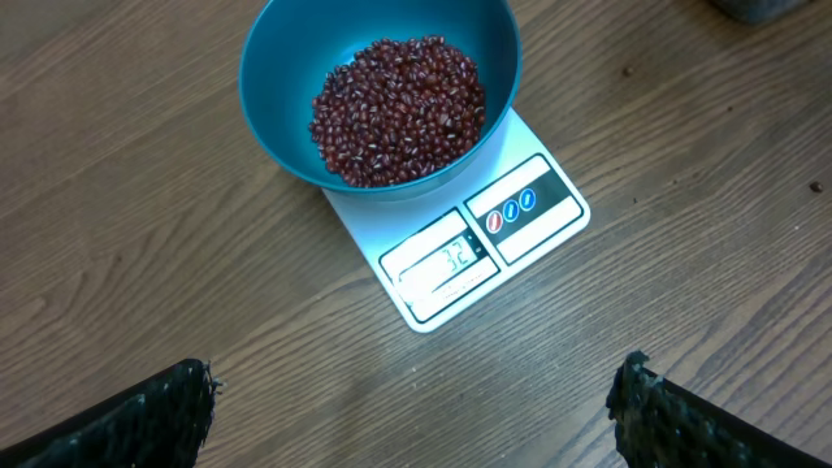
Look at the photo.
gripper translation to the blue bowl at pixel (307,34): left 0.077 m, up 0.069 m, forward 0.254 m
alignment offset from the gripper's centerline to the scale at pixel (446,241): right 0.021 m, down 0.063 m
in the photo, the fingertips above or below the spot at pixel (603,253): below
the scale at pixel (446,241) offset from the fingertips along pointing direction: 0.196 m
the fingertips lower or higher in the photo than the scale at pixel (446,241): lower
